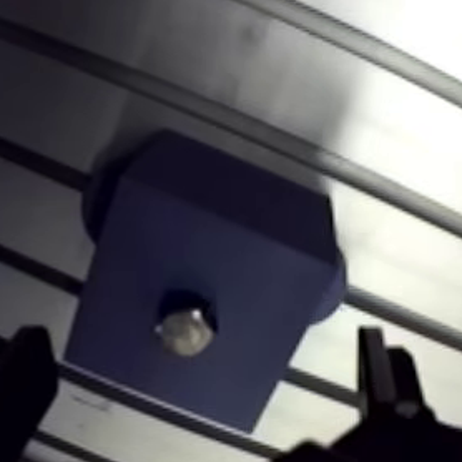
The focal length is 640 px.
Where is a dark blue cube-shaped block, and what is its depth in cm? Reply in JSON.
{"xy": [215, 230], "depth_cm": 19.5}
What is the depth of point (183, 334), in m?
0.198
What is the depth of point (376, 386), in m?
0.135
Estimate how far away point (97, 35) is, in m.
0.233
